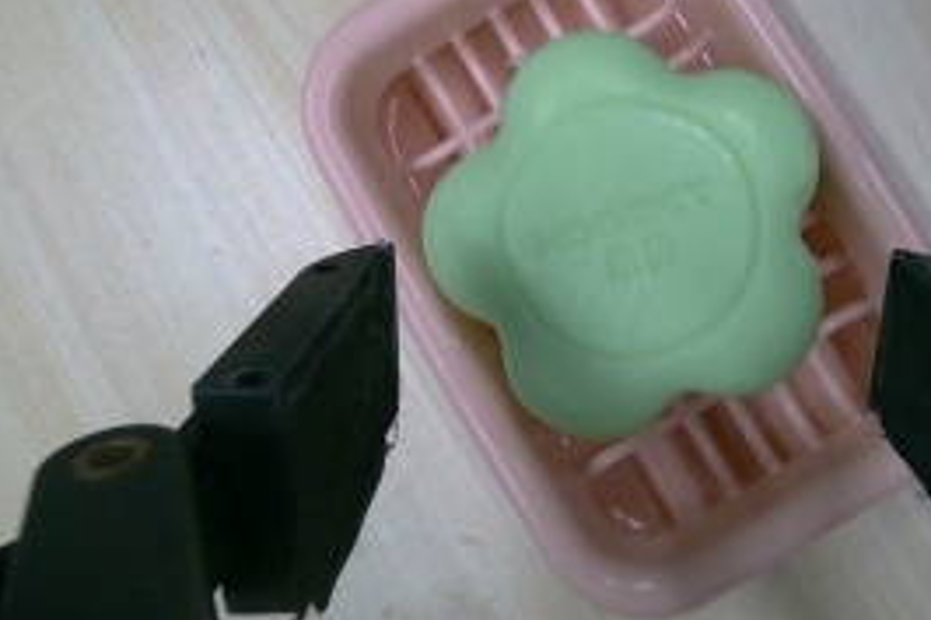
Question: Which half of the frame is the better place to drop a tool that must not touch the green flower-shaped soap, left or right?
Answer: Left

Question: Suppose the image were accidentally flipped top-to-bottom. On which side of centre would the green flower-shaped soap then be, left or right?
Answer: Right

